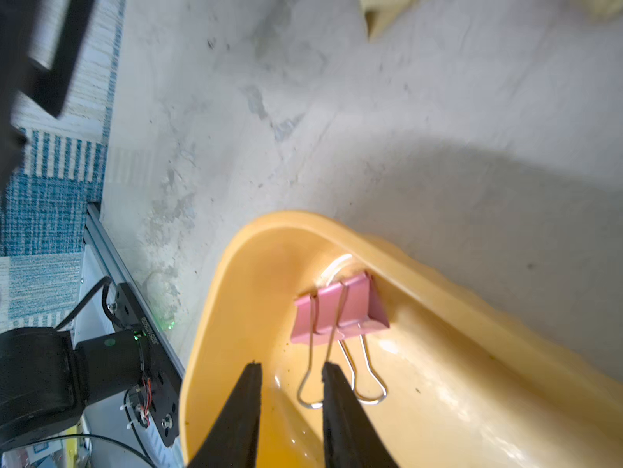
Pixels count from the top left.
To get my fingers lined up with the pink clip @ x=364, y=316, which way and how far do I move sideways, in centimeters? 3.3 to the right
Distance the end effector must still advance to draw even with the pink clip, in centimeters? 3.1
